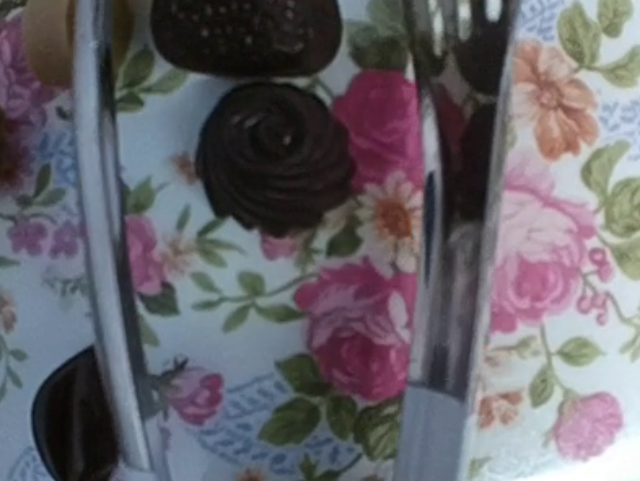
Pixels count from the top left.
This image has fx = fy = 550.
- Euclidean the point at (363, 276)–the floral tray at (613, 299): 5 centimetres
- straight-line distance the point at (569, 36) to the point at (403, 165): 5 centimetres
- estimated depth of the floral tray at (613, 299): 10 centimetres
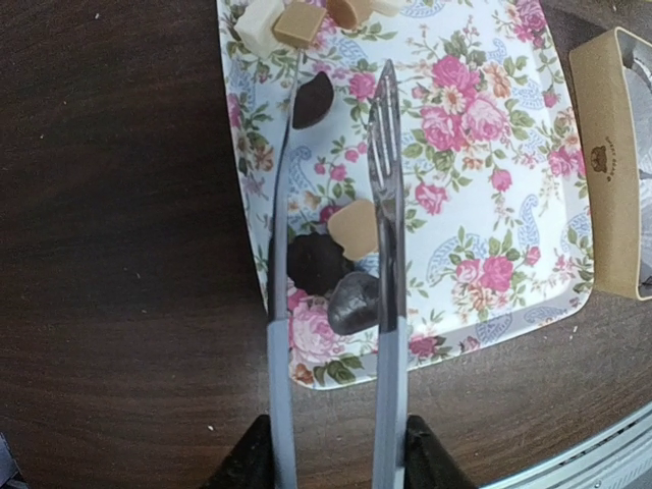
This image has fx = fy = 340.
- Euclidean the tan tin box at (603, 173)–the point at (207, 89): 26 centimetres
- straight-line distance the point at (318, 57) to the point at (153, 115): 10 centimetres
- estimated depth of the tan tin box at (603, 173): 18 centimetres
